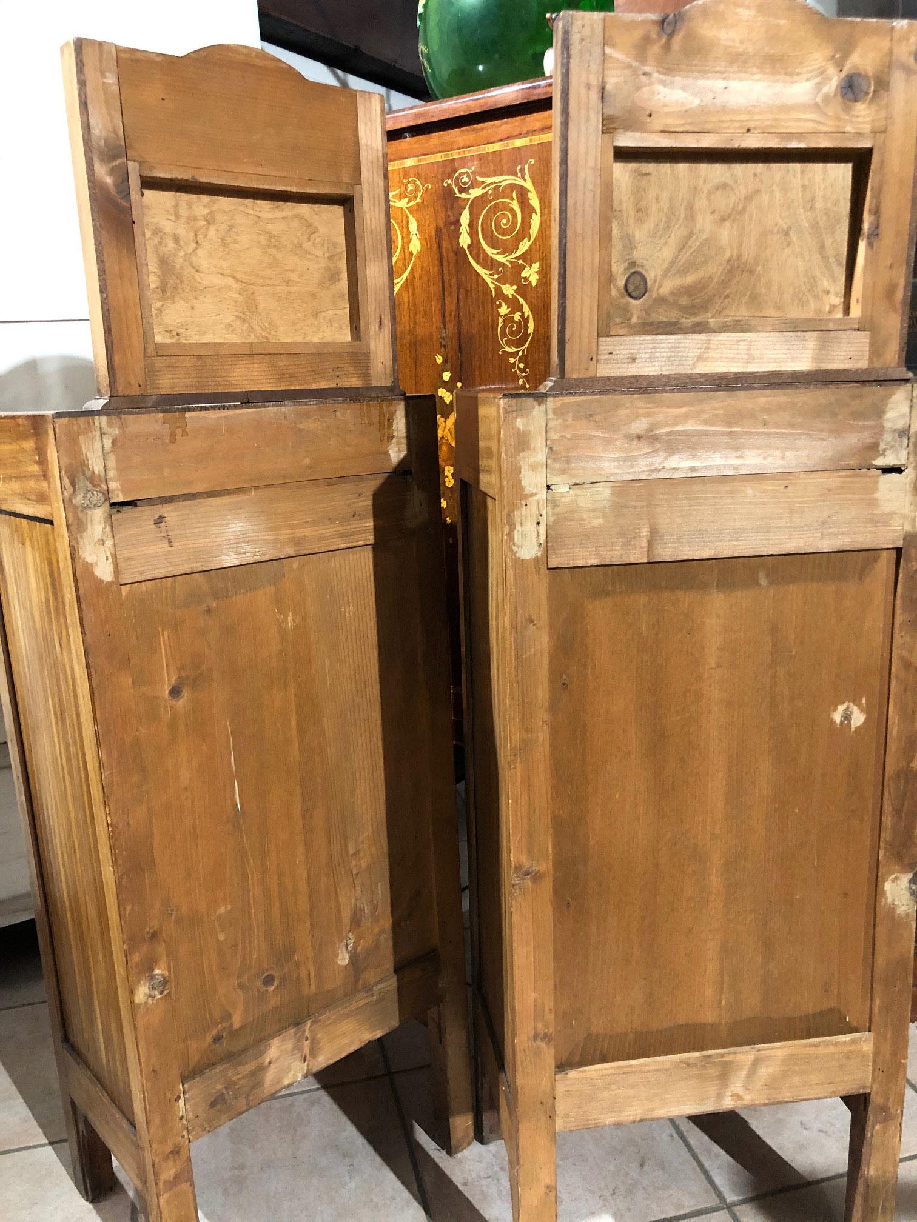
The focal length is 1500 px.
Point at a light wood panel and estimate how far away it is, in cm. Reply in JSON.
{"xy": [715, 801], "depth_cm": 141.9}
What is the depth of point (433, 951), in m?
1.676
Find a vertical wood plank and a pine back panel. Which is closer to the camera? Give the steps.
Vertical wood plank: at (444, 798), depth: about 164.9 cm
Pine back panel: at (230, 222), depth: about 145.8 cm
Compare the depths: 145.8 < 164.9
Closer: pine back panel
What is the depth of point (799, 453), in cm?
134.4
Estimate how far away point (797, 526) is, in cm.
136.1
